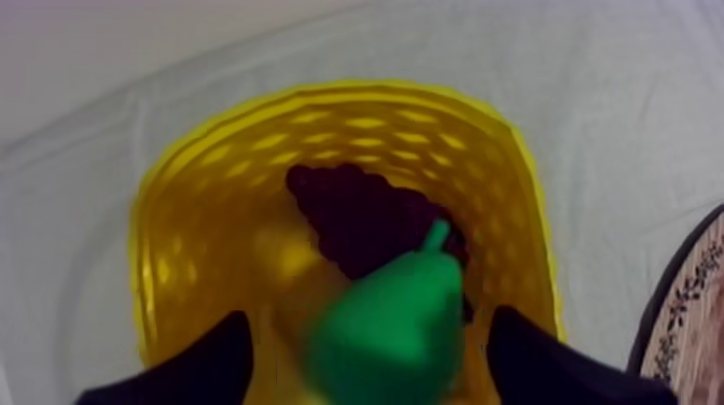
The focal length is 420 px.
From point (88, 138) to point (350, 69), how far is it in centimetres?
25.2

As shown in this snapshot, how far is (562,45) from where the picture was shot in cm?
29.2

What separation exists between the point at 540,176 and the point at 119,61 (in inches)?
14.07

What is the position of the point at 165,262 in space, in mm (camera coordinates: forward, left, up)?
(192, 98, -28)

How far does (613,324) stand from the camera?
0.257m

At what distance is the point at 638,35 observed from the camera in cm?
28.5

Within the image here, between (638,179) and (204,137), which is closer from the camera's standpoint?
(204,137)

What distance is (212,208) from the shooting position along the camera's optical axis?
0.757 ft

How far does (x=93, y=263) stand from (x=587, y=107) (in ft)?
1.413

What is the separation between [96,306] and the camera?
303mm

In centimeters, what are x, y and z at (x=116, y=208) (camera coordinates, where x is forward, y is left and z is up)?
(31.3, 20.9, -0.2)

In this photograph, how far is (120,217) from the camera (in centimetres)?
31.2

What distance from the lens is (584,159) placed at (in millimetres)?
277

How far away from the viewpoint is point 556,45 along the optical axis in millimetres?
293

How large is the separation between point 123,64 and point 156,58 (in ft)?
0.106

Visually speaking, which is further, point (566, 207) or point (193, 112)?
point (193, 112)

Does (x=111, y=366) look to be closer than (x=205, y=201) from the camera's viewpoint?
No

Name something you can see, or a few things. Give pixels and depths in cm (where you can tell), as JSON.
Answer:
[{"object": "green pear", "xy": [399, 313]}, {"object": "yellow basket", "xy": [322, 117], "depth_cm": 21.5}]
